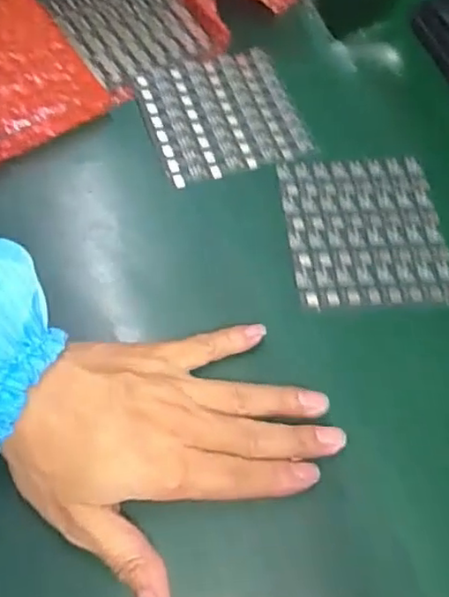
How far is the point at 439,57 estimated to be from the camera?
0.44 m

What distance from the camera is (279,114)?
417mm

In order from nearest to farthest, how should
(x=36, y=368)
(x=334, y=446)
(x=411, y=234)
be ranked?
(x=36, y=368) < (x=334, y=446) < (x=411, y=234)

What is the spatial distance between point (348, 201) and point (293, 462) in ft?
0.54

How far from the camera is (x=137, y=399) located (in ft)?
0.97

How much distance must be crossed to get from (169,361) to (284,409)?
0.06 metres

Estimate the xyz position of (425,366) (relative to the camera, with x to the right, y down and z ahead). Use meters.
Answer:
(0.107, 0.034, 0.354)

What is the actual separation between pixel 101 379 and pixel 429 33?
13.30 inches

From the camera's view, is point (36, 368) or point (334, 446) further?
point (334, 446)

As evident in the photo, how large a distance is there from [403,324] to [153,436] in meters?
0.16

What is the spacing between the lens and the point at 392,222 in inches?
15.40

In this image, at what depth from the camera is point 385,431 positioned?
1.115ft

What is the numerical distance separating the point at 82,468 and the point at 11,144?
208 millimetres

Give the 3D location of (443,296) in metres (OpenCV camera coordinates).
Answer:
(0.125, -0.004, 0.374)

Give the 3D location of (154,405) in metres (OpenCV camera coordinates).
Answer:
(-0.033, 0.048, 0.299)

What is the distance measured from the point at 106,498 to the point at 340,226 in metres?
0.21

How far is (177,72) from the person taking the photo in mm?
422

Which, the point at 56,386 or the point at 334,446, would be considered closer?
the point at 56,386

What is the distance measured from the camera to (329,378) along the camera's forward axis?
0.35 meters

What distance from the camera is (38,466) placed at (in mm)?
282

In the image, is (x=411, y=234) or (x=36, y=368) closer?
(x=36, y=368)

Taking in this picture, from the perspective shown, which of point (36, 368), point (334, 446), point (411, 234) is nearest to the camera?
point (36, 368)

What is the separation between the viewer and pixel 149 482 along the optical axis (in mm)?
287
